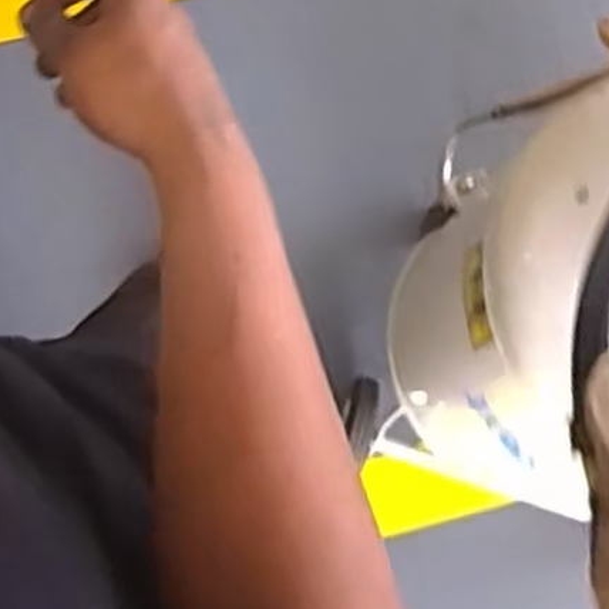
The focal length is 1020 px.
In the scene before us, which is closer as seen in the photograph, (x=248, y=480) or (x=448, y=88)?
(x=248, y=480)

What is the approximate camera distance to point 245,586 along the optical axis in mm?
381

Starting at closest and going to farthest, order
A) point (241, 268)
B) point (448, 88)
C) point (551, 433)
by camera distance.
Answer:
point (241, 268) < point (551, 433) < point (448, 88)

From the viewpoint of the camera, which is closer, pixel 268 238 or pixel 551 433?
pixel 268 238

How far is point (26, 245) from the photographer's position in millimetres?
1309

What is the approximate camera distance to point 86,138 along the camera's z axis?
130.2 centimetres

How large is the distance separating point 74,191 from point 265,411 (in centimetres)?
96.3

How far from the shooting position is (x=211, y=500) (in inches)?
15.65

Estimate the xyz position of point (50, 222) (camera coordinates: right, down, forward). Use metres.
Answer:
(-0.332, -0.106, 1.306)

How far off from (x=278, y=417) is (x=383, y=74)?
1305mm

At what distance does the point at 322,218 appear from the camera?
63.83 inches

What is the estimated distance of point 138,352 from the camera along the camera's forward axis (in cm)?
66.9

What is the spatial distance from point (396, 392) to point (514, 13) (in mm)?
643

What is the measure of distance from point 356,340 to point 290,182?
1.110 feet

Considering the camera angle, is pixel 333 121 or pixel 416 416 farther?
pixel 333 121

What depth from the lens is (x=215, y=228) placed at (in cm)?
42.3

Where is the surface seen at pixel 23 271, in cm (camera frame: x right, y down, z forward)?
(-36.6, -4.2, 130.5)

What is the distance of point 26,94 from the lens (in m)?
1.330

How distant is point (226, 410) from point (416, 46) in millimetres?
1317

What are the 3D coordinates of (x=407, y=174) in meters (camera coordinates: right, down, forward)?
(0.162, -0.206, 1.613)

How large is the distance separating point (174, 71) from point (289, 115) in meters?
1.245

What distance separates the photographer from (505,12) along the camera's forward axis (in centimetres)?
159.3

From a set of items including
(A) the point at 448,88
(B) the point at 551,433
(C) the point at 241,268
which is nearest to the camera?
(C) the point at 241,268
